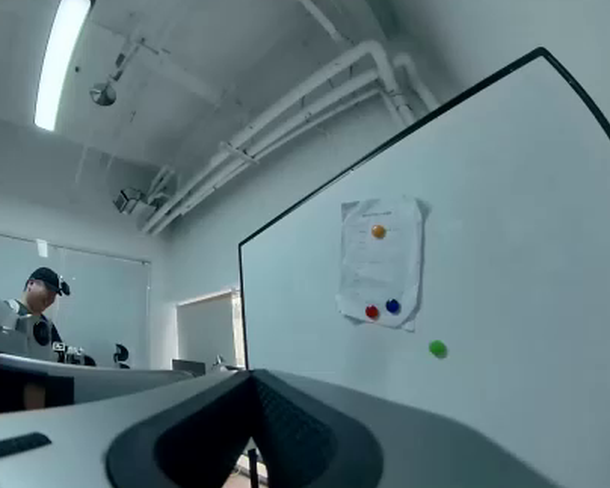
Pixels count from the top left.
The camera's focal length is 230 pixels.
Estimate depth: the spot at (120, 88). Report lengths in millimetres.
It's about 1648 mm away.
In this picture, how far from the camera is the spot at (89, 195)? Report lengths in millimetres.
It's roughly 2260 mm from the lens.
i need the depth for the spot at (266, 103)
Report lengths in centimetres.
Around 222.1 cm.
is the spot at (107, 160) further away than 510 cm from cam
no
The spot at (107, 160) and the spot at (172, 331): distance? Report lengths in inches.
Approximately 109.9 in.
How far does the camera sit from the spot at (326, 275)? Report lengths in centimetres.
Maybe 65.1 cm.
